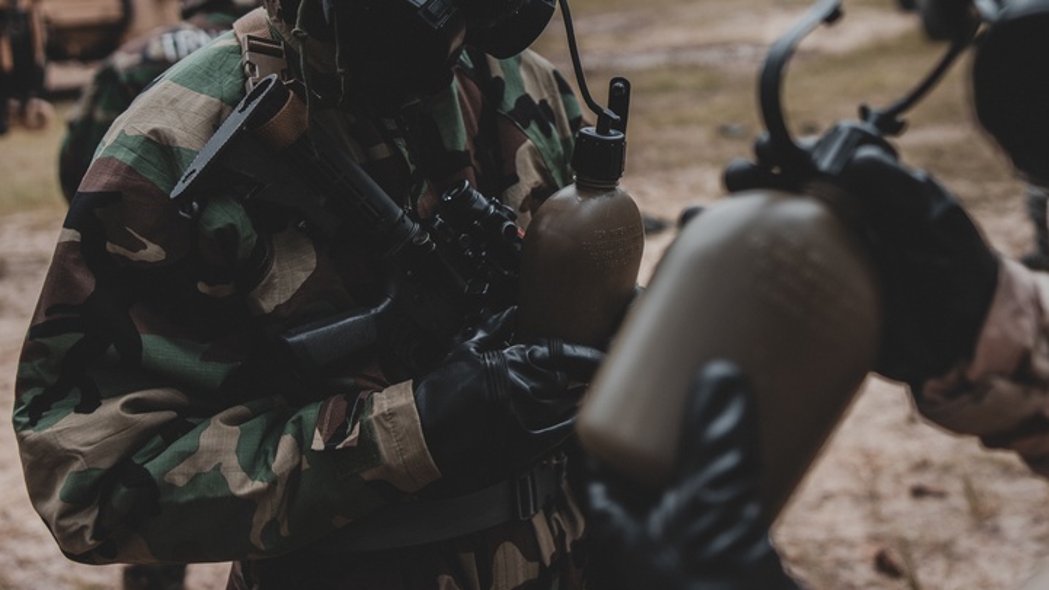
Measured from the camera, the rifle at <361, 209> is 1.121 m away.
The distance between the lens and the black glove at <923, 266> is 0.838 m.
